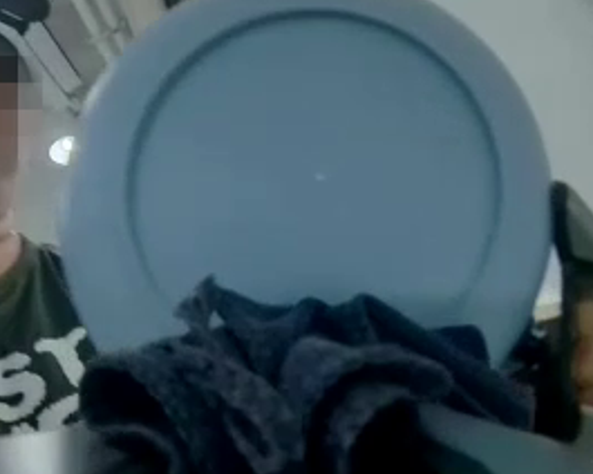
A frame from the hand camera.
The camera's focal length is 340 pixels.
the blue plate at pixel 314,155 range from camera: 0.130 m
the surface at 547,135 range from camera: 0.377 m
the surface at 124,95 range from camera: 0.126 m
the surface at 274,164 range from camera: 0.130 m
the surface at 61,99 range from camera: 3.814 m
